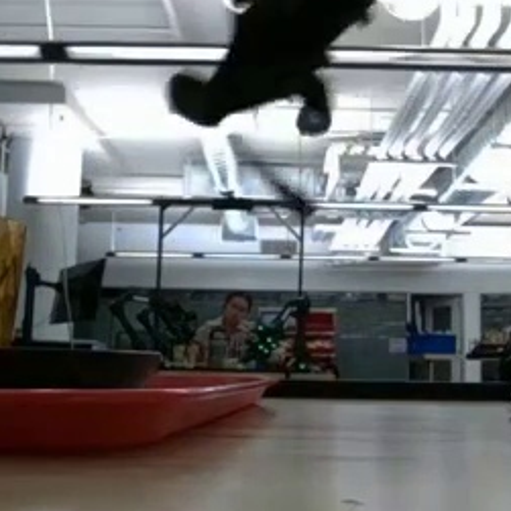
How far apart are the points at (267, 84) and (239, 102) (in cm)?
2.5
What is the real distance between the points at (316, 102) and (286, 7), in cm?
12.6
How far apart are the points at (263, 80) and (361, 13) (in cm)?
8.9
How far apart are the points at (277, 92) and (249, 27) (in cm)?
5.3
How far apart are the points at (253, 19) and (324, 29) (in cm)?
5.1
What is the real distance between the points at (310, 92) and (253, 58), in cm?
10.0
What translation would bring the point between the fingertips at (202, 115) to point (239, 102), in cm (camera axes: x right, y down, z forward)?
2.8, -0.8, -0.4
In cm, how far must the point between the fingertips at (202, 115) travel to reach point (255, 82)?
4.9
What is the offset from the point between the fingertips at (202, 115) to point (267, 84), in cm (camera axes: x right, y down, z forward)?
4.9, -2.2, -0.3
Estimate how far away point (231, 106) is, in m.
0.495
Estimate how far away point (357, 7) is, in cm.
47.9
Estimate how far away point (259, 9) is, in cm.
46.0
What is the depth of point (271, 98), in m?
0.504
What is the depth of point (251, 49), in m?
0.483
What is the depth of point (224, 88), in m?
0.486
